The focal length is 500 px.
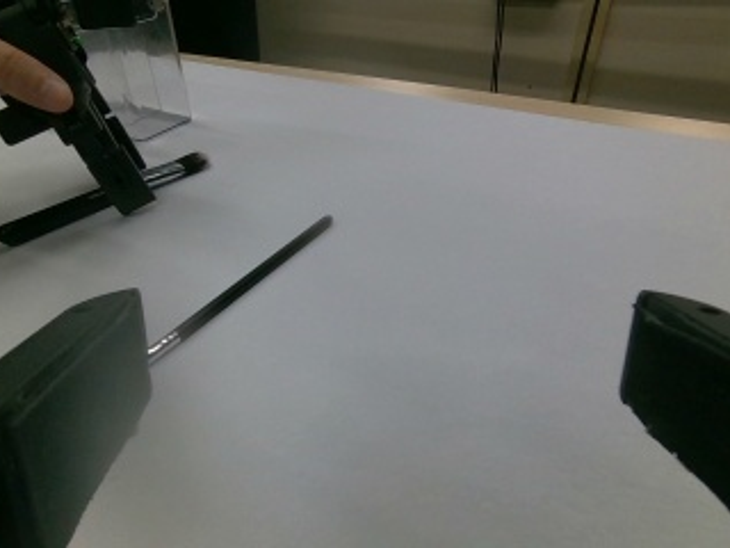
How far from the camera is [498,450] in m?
0.170

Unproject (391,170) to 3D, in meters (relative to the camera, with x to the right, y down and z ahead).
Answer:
(0.017, -0.071, 0.340)

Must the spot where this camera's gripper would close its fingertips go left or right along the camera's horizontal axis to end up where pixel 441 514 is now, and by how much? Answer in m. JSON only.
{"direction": "right", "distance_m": 0.020}

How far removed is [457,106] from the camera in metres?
0.436

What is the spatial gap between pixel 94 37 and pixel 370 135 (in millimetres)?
212

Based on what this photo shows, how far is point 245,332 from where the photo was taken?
0.709ft

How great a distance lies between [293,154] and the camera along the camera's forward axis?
363 millimetres

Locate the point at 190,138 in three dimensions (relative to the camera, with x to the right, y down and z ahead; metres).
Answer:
(-0.141, -0.109, 0.391)

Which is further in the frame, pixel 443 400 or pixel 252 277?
pixel 252 277

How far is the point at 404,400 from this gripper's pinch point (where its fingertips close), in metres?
0.085

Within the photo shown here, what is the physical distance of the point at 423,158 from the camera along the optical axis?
0.352 meters

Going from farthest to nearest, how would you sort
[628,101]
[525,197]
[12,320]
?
1. [628,101]
2. [525,197]
3. [12,320]

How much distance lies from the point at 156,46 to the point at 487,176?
0.882 ft

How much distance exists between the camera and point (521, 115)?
0.416 m

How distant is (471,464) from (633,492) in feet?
0.161

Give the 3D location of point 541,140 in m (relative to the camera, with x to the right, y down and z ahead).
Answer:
(0.130, -0.099, 0.373)

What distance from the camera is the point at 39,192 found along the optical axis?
0.324 meters

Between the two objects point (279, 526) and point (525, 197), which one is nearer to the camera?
point (279, 526)

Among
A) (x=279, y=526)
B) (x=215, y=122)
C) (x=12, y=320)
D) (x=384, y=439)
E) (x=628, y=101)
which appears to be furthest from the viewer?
(x=628, y=101)

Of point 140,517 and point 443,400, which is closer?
point 140,517

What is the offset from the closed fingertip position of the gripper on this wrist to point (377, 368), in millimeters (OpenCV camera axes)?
(2, 31, 86)

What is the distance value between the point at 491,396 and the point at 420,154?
21.6 cm

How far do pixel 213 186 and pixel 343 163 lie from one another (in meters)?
0.091

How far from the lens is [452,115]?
42.0 cm

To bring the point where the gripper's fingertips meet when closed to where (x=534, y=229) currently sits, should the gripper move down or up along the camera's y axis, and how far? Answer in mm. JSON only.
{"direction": "up", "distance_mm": 31}

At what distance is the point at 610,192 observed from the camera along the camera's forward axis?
0.308 metres

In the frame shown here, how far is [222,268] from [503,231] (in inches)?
6.00
